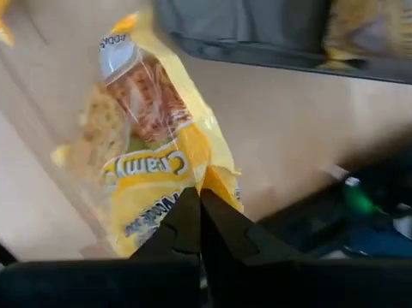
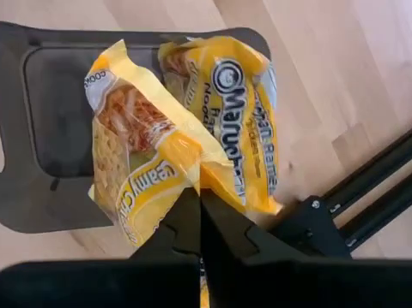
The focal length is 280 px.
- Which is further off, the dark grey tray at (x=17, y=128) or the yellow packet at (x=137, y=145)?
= dark grey tray
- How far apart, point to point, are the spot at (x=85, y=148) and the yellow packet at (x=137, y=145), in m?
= 0.167
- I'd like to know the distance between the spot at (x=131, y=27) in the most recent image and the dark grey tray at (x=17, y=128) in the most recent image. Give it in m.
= 0.141
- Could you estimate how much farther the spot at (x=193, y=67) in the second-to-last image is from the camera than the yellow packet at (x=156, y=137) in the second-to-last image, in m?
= 0.094
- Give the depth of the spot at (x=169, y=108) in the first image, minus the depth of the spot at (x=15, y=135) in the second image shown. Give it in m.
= -0.130
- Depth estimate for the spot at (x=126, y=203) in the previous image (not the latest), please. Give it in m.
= 0.122
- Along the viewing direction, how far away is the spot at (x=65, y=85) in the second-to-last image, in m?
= 0.183
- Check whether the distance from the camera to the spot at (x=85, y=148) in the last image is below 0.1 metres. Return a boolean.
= false
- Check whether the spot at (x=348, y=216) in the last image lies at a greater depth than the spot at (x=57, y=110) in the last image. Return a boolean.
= true
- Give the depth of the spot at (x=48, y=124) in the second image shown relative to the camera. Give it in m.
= 0.246
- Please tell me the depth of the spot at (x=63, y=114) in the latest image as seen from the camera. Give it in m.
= 0.249
